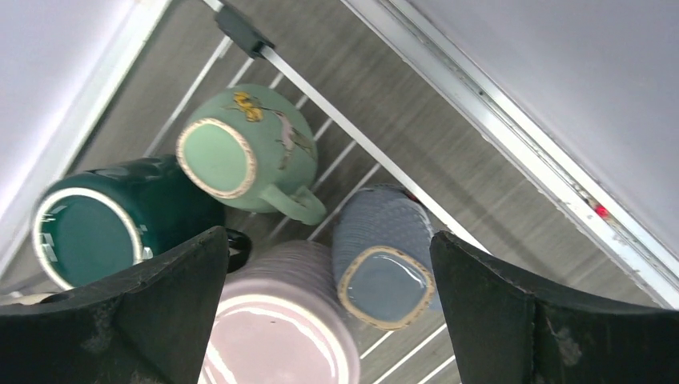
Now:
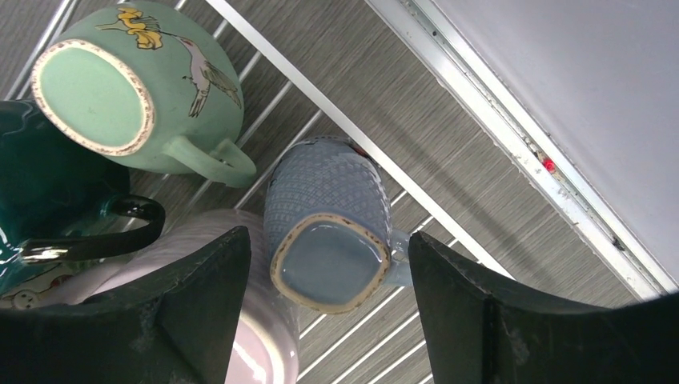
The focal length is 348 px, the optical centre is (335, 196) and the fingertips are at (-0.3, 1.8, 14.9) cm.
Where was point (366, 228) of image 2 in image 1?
[415, 259]
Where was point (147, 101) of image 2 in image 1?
[252, 159]
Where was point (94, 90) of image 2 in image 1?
[217, 151]
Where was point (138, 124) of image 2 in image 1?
[243, 175]
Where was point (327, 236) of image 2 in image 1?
[384, 264]
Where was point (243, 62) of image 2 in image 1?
[317, 124]
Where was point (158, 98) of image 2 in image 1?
[260, 156]
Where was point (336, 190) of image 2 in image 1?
[392, 228]
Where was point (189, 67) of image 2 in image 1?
[280, 133]
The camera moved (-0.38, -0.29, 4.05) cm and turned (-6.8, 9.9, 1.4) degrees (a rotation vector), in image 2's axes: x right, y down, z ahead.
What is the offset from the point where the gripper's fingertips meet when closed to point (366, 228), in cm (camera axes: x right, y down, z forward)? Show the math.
Match in image 1: (415, 259)
Lens distortion: small
With the camera's turn undone = (415, 259) rotated by (6.8, -9.9, -1.4) degrees = (354, 215)
Parallax in y = 215 − 228 = -13 px
Pixels from centre = 215 − 196 = 19 px
Depth = (focal length × move down − pixels from centre × move ahead) / parallax = (348 × (-0.29) − 19 × 4.05) / (-13) = (-100.92 − 76.95) / (-13) = -177.87 / (-13) = 13.7 cm
Right of the camera = (x − centre x) × depth / focal length = (366 − 335) × 13.7 / 348 = 1.2 cm
Down from the camera = (y − centre y) × depth / focal length = (228 − 196) × 13.7 / 348 = 1.3 cm
Offset = (right, down, depth) − fingertips = (1.2, 1.3, 13.7) − (-0.3, 1.8, 14.9) = (1.5, -0.5, -1.2) cm
Would closing now pinch that exact spot? maybe
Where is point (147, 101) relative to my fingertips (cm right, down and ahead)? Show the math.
Match in image 1: (252, 159)
Lens distortion: small
With the camera's turn undone = (252, 159) rotated by (6.8, -9.9, -1.4) degrees = (181, 116)
Parallax in x = 181 − 147 = 34 px
Pixels from centre = 181 − 335 = -154 px
Depth = (focal length × move right − pixels from centre × move ahead) / parallax = (348 × (-0.38) − (-154) × 4.05) / 34 = (-132.24 − (-623.7)) / 34 = 491.46 / 34 = 14.5 cm
Right of the camera = (x − centre x) × depth / focal length = (147 − 335) × 14.5 / 348 = -7.8 cm
Down from the camera = (y − centre y) × depth / focal length = (101 − 196) × 14.5 / 348 = -4.0 cm
Offset = (right, down, depth) − fingertips = (-7.8, -4.0, 14.5) − (-0.3, 1.8, 14.9) = (-7.5, -5.8, -0.4) cm
Would closing now pinch that exact spot? no
